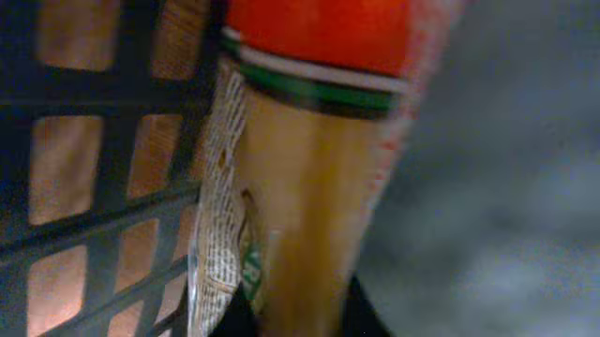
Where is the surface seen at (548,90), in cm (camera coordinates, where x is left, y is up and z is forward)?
(-6.8, 2.2, 8.3)

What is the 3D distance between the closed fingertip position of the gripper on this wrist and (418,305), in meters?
0.050

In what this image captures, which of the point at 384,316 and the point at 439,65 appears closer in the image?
the point at 439,65

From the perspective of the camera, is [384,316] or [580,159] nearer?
[580,159]

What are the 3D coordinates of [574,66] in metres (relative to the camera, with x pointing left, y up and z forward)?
(-0.072, 0.027, 0.080)

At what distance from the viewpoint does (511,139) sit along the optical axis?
89 millimetres

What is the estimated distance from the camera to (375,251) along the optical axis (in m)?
0.112

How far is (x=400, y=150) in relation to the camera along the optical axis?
10.0 cm

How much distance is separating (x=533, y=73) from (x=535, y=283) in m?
0.065

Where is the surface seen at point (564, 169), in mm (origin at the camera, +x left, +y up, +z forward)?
(-75, 0, 86)

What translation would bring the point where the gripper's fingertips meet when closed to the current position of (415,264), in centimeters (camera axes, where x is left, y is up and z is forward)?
(-4.2, 0.0, 1.3)

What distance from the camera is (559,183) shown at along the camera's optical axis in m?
0.087

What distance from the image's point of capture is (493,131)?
9.0cm

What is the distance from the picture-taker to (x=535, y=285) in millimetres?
96

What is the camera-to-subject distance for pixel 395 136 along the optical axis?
0.100m

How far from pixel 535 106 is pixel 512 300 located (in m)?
0.064

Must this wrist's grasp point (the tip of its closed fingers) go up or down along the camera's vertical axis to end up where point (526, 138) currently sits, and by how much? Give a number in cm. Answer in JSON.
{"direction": "up", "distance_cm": 4.3}

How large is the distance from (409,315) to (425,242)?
0.102 feet

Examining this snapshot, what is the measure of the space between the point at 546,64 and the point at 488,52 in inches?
0.57

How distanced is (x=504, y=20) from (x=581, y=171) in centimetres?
4.8

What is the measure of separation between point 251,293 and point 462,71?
3.38 inches

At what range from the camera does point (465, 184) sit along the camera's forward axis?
96mm

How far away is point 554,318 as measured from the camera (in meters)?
0.097

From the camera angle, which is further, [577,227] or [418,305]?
[418,305]
